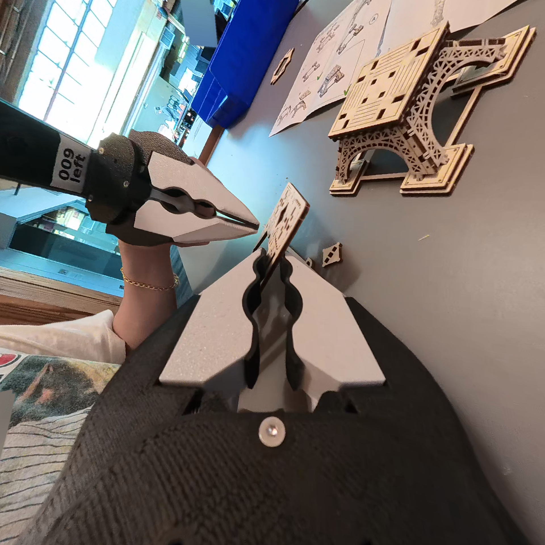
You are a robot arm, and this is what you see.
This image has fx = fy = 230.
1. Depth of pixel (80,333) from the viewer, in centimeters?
Roughly 30.3 centimeters
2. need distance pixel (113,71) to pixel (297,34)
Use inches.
Roughly 259.1 inches
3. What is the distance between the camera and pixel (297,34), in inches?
Roughly 16.8 inches
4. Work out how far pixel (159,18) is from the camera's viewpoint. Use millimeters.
Roughly 4744 millimeters
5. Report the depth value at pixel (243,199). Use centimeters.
Roughly 33.9 centimeters
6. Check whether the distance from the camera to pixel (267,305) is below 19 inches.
Yes
